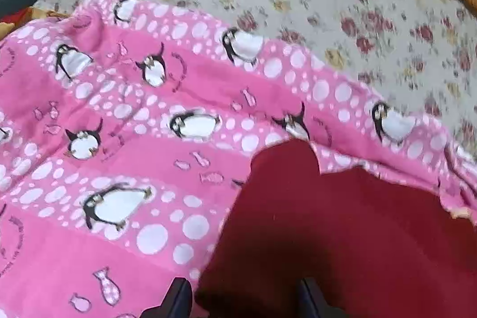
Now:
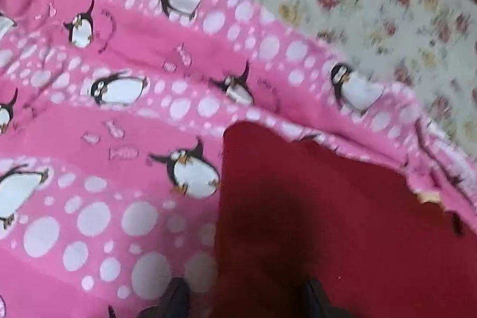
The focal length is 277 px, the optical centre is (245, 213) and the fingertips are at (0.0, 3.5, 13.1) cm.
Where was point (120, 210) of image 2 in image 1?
[216, 222]
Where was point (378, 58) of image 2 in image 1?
[410, 93]
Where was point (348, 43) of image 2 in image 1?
[384, 82]
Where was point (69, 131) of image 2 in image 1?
[159, 158]
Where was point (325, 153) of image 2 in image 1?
[364, 175]
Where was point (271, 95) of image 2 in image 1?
[324, 131]
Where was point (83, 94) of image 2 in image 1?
[163, 127]
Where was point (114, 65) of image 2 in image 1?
[188, 103]
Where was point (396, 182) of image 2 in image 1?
[429, 201]
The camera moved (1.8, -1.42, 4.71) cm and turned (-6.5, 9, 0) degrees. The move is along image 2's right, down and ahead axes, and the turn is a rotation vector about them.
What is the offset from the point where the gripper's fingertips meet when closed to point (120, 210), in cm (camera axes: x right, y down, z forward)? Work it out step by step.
Match in image 1: (216, 222)
Lens distortion: too large to triangulate
Estimated depth ≈ 14.0 cm
Right of the camera ≈ -6.8 cm
Down from the camera ≈ -0.2 cm
From the fingertips = (right, down, depth) - fingertips = (-6.8, -0.2, 14.0) - (0.0, 3.5, 13.1) = (-6.8, -3.7, 0.9) cm
Is that point where the fingertips would close? no
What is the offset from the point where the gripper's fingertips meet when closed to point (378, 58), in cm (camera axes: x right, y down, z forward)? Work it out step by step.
Match in image 1: (410, 93)
Lens distortion: too large to triangulate
Estimated depth ≈ 23.6 cm
Right of the camera ≈ 14.2 cm
Down from the camera ≈ -16.5 cm
From the fingertips = (right, down, depth) - fingertips = (14.2, -16.5, 23.6) - (0.0, 3.5, 13.1) = (14.2, -20.0, 10.5) cm
Is that point where the fingertips would close? no
